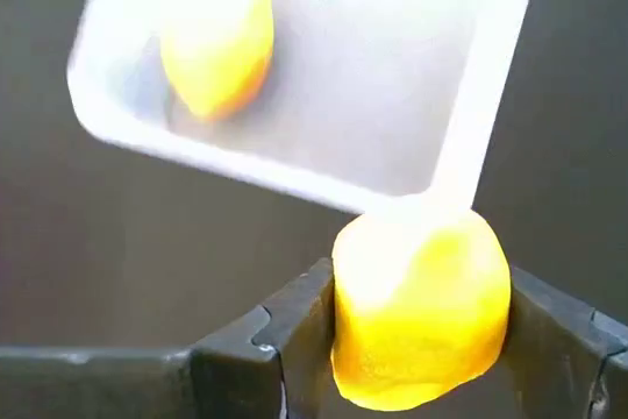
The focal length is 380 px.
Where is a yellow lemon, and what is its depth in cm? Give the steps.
Pixel: (216, 36)
Opposite edges: (162, 59), (270, 59)
Apparent size = 270 - 162 = 108 px
True size ≈ 5.3 cm
Distance = focal length · true size / apparent size = 380 · 5.3 / 108 = 18.6 cm
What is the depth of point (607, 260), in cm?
25.2
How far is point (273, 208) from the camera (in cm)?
23.5
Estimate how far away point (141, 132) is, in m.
0.170
